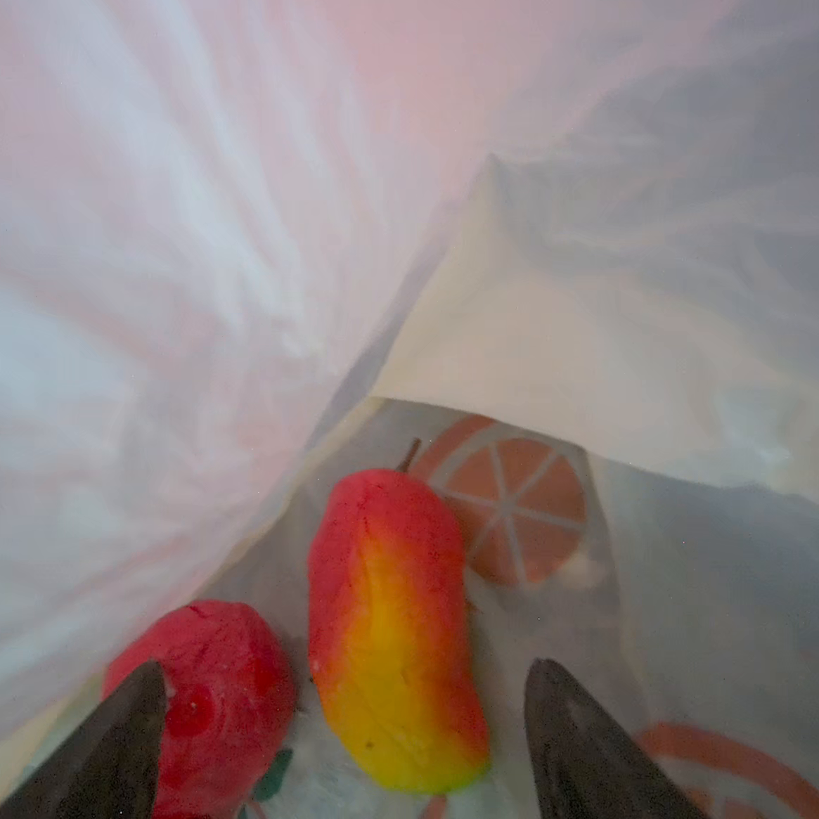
If a detector's box for the long red-yellow fruit near column 389, row 647 landed squarely on the round red bumpy toy fruit near column 216, row 647, is the box displaced to the left or right of where it belongs? left
For someone facing the lens head-on, which arm, right or left, could reach the round red bumpy toy fruit near column 216, row 647 without crossing their body? right
